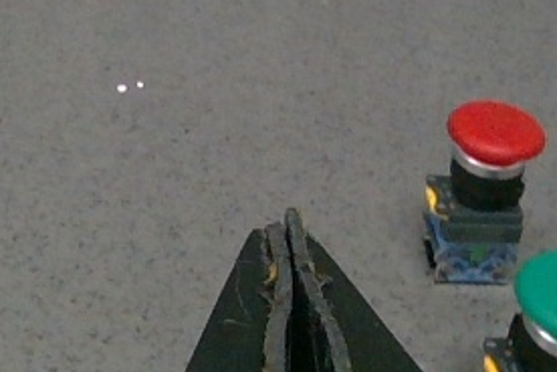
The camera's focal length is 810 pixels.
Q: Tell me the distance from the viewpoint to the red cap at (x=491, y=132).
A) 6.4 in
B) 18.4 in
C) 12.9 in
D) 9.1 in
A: C) 12.9 in
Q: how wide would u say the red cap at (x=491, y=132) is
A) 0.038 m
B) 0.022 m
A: A) 0.038 m
